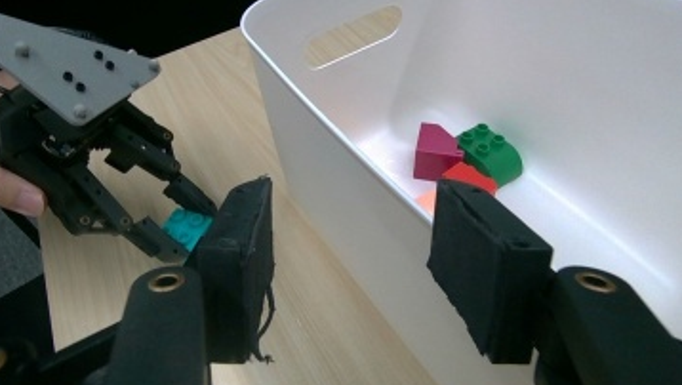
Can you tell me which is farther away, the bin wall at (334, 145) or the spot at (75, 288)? The spot at (75, 288)
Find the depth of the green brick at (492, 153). ~31.5 centimetres
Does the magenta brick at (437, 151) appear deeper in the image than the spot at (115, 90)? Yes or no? Yes
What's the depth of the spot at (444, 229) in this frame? ~9.3 centimetres
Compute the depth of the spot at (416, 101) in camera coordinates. ~36.0 centimetres
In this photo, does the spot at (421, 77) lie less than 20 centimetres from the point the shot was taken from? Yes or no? No
